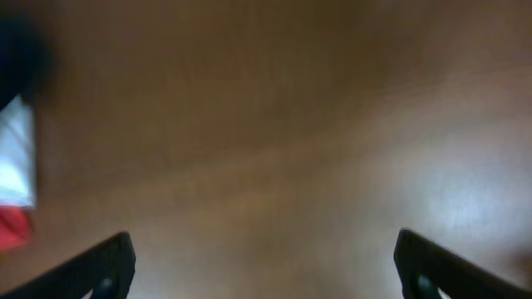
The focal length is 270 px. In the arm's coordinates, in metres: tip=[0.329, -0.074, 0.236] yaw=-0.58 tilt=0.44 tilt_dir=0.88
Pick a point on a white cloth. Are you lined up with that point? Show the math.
White cloth: at (17, 140)
Where the gripper would land: (255, 171)
Offset right in the picture ≈ -0.267 m
Offset up in the picture ≈ 0.035 m
Picture right, in the arm's axes = (cos(yaw), sin(yaw)) = (cos(-0.58), sin(-0.58)) = (0.836, -0.548)
Picture up, in the arm's axes = (-sin(yaw), cos(yaw)) = (0.548, 0.836)
Move = offset right × picture right + offset up × picture up = -0.267 × (0.836, -0.548) + 0.035 × (0.548, 0.836) = (-0.204, 0.176) m
New position = tip + move = (0.329, -0.074) + (-0.204, 0.176) = (0.125, 0.102) m
Length of the move = √((-0.204)² + 0.176²) = 0.269 m
Lined up (within 0.02 m)? 0.269 ≥ 0.02, so no
